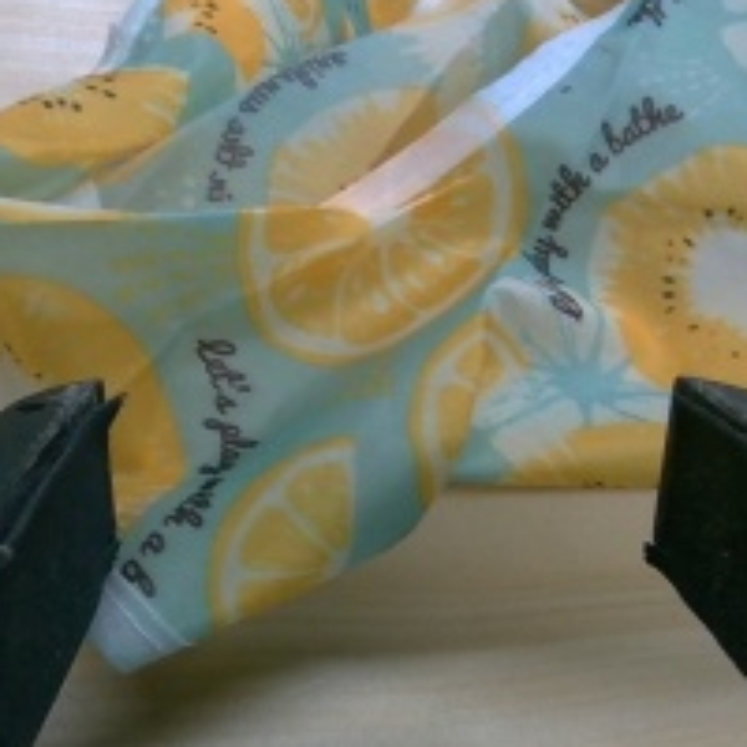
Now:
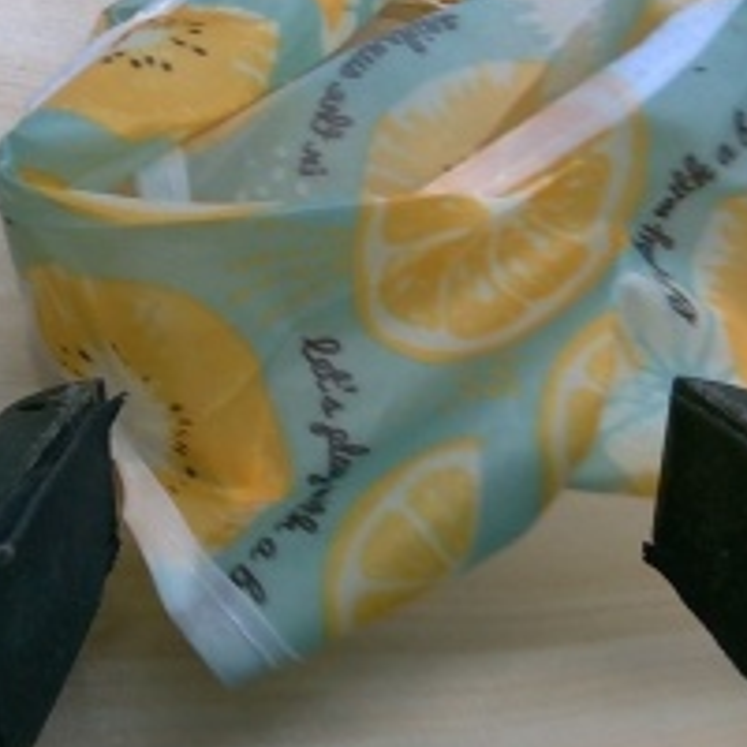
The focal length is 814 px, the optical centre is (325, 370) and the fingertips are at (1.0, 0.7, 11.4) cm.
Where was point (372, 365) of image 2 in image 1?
[266, 368]
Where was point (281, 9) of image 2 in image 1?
[194, 61]
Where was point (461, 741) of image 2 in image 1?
[405, 738]
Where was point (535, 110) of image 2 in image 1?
[421, 132]
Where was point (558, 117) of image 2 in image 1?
[438, 139]
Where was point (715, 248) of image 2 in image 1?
[607, 252]
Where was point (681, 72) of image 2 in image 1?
[547, 93]
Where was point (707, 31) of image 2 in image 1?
[575, 54]
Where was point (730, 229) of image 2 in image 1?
[618, 233]
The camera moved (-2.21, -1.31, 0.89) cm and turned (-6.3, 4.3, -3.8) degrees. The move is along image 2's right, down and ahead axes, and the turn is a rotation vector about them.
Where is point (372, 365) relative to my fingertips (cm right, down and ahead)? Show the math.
Match in image 1: (266, 368)
Lens distortion: small
Without the rotation = (266, 368) rotated by (6.3, -4.3, 3.8) degrees = (207, 272)
Shift in x = 207 - 372 = -165 px
Pixels from centre = 207 - 325 = -118 px
Depth = (focal length * move right - pixels from centre * move ahead) / shift = (814 * (-2.21) - (-118) * 0.89) / (-165) = (-1798.94 - (-105.02)) / (-165) = -1693.92 / (-165) = 10.3 cm
Right of the camera = (x - centre x) * depth / focal length = (372 - 325) * 10.3 / 814 = 0.6 cm
Down from the camera = (y - centre y) * depth / focal length = (365 - 370) * 10.3 / 814 = -0.1 cm
Offset = (right, down, depth) - fingertips = (0.6, -0.1, 10.3) - (1.0, 0.7, 11.4) = (-0.4, -0.8, -1.1) cm
Between the fingers? maybe
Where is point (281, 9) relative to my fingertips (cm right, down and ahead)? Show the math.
Match in image 1: (194, 61)
Lens distortion: small
Without the rotation = (194, 61) rotated by (6.3, -4.3, 3.8) degrees = (147, -63)
Shift in x = 147 - 281 = -134 px
Pixels from centre = 147 - 325 = -178 px
Depth = (focal length * move right - pixels from centre * move ahead) / shift = (814 * (-2.21) - (-178) * 0.89) / (-134) = (-1798.94 - (-158.42)) / (-134) = -1640.52 / (-134) = 12.2 cm
Right of the camera = (x - centre x) * depth / focal length = (281 - 325) * 12.2 / 814 = -0.7 cm
Down from the camera = (y - centre y) * depth / focal length = (9 - 370) * 12.2 / 814 = -5.4 cm
Offset = (right, down, depth) - fingertips = (-0.7, -5.4, 12.2) - (1.0, 0.7, 11.4) = (-1.7, -6.1, 0.8) cm
Between the fingers? no
